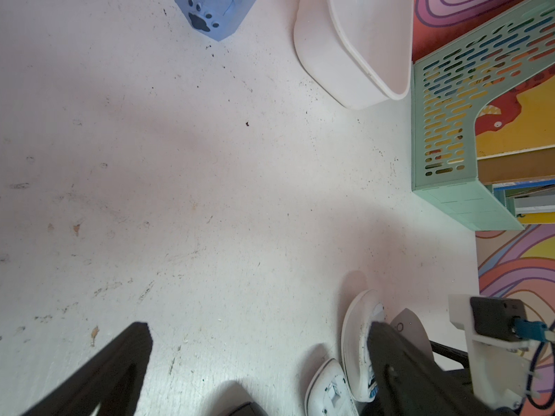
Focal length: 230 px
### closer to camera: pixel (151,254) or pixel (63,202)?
Pixel (63,202).

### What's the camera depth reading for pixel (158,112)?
17 centimetres.

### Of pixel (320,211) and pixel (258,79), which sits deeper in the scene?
Pixel (320,211).

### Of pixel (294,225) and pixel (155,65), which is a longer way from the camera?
Pixel (294,225).

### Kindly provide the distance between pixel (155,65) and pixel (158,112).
4 centimetres.

